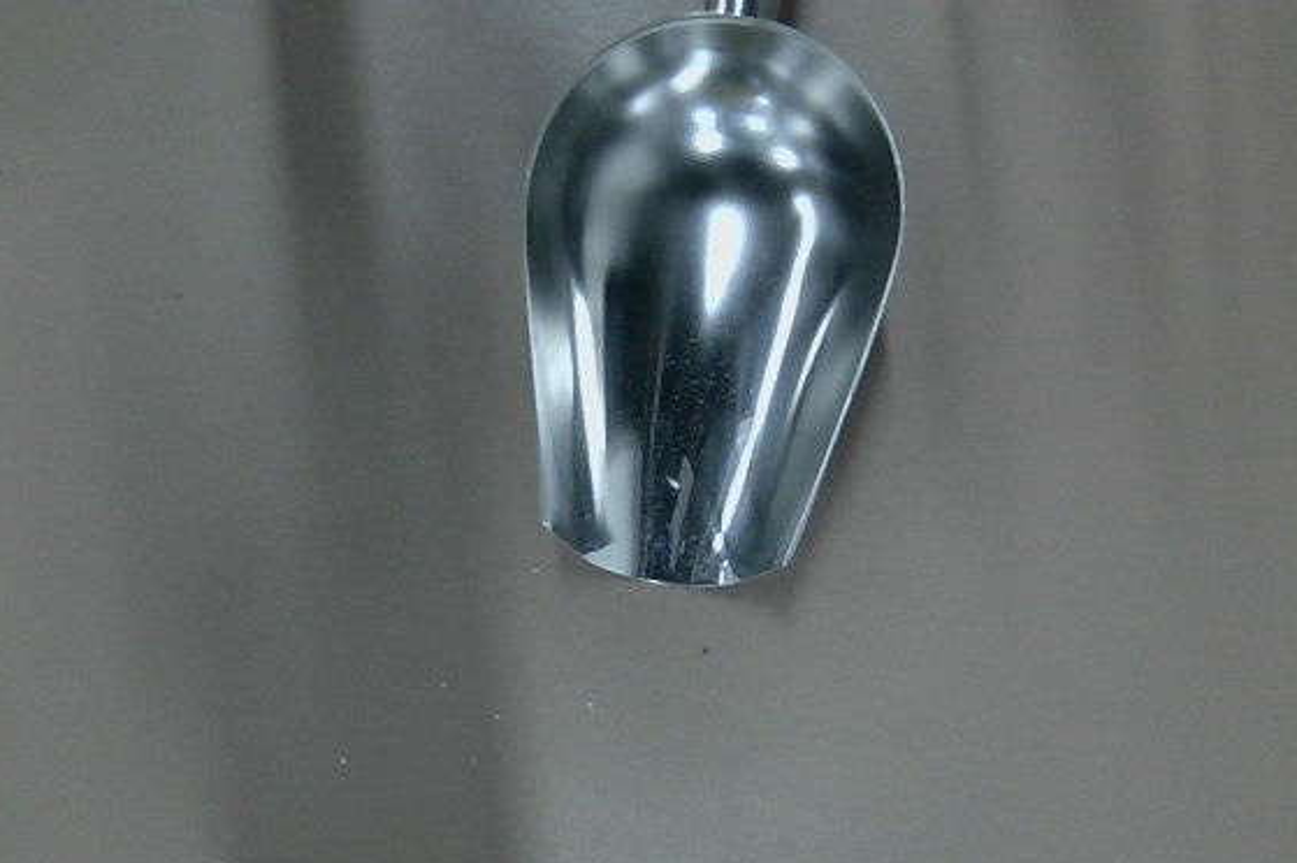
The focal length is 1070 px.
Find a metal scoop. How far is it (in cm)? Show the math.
Position in the image: (718, 172)
Endpoints: (530, 292), (887, 292)
Size in the image = 887 − 530 = 357 px
True size ≈ 9.3 cm
Distance = focal length × true size / size in the image = 1070 × 9.3 / 357 = 27.9 cm
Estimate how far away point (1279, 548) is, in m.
0.313
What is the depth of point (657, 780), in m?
0.317
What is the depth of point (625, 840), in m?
0.318
